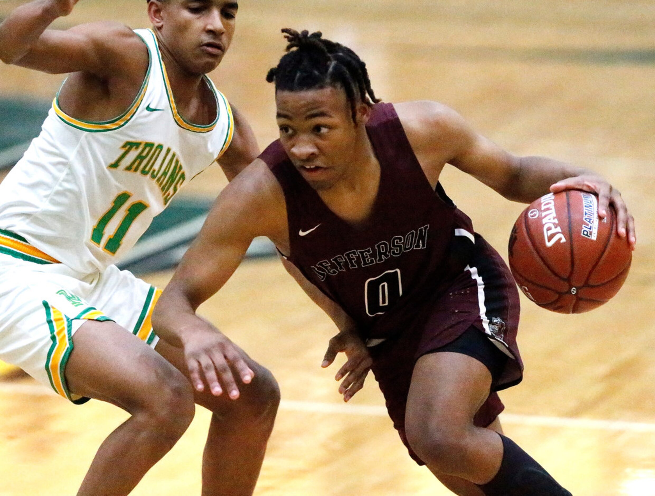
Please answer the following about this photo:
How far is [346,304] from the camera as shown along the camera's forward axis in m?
7.25

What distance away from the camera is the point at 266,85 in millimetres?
23281

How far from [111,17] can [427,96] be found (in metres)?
8.40

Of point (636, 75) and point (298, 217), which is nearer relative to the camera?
point (298, 217)

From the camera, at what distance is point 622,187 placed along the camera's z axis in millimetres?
16406

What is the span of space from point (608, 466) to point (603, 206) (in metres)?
2.27

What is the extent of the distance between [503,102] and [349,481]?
533 inches

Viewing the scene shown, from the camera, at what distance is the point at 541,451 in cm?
912

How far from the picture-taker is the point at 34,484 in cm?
864

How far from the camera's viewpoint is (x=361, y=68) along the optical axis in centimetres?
659

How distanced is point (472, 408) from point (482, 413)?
739 millimetres

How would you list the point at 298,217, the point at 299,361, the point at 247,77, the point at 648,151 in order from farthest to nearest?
the point at 247,77, the point at 648,151, the point at 299,361, the point at 298,217

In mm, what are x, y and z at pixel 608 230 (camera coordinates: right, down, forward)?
(908, -57, 6773)

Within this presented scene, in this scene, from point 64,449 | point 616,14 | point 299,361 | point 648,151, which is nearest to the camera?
point 64,449

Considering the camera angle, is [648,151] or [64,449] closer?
[64,449]

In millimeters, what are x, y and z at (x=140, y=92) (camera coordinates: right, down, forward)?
(-615, -512, 6906)

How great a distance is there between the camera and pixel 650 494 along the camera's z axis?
828 cm

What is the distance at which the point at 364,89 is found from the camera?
659cm

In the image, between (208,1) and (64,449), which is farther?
(64,449)

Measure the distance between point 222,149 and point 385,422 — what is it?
8.37 feet

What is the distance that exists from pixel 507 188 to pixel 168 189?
120cm

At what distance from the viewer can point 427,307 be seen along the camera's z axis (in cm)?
715

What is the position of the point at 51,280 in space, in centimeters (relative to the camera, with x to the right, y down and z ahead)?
(-91, 11, 693)
